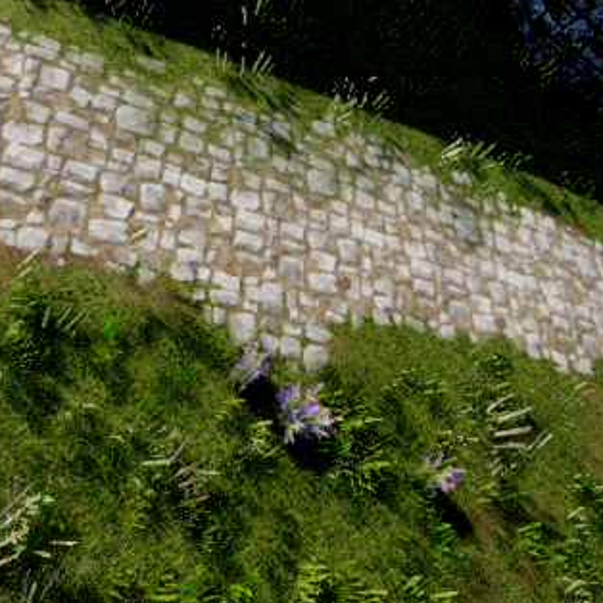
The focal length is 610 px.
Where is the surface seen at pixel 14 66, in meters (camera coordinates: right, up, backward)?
(-3.51, 2.93, -7.43)

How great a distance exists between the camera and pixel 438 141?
10654 mm

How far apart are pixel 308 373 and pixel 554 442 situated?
3.94 metres

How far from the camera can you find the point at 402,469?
7.75 meters

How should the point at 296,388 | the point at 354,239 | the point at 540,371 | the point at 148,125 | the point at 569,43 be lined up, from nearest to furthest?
the point at 296,388
the point at 148,125
the point at 354,239
the point at 540,371
the point at 569,43

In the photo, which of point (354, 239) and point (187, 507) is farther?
point (354, 239)

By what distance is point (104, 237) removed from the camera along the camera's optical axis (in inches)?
283

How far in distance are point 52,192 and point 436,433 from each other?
5.49 m

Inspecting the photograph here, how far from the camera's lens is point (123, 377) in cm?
668

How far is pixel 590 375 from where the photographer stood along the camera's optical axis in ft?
32.7

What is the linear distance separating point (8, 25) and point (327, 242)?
16.4ft

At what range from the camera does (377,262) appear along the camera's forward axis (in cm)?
887

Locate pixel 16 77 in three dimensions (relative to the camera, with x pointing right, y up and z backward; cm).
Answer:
(-346, 276, -739)

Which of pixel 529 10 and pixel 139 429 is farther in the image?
pixel 529 10

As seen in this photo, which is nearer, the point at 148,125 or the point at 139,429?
the point at 139,429

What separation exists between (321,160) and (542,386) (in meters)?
4.75

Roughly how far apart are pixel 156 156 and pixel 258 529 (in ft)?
14.7

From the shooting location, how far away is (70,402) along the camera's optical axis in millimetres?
6350

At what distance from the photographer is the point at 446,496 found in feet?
25.9

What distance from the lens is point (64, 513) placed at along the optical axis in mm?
6023

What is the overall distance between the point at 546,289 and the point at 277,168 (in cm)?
511

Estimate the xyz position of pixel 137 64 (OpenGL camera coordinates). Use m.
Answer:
(-2.28, 3.33, -8.29)

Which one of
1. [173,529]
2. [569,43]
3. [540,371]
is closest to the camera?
[173,529]
